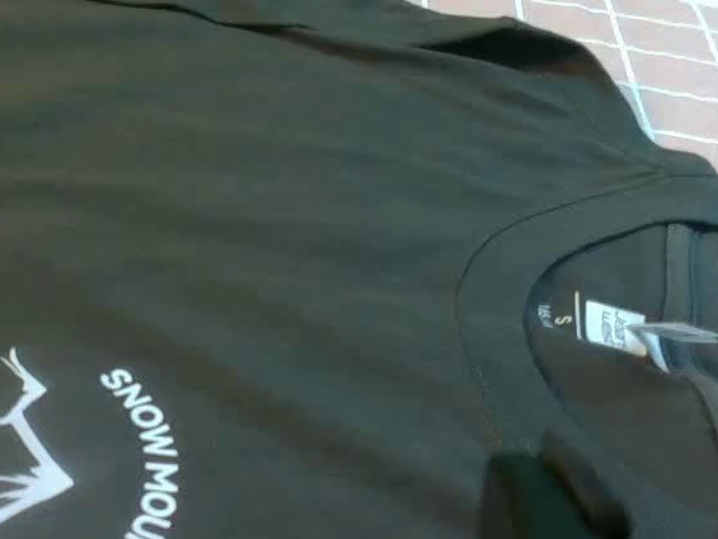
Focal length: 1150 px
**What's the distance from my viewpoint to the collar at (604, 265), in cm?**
41.4

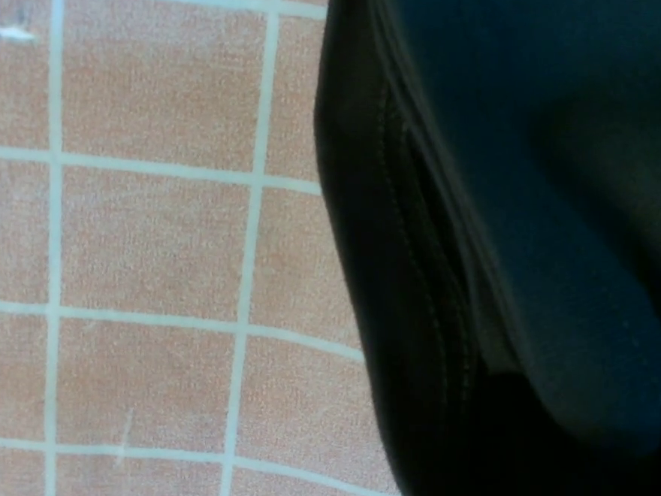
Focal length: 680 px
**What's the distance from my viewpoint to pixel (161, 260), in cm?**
16.2

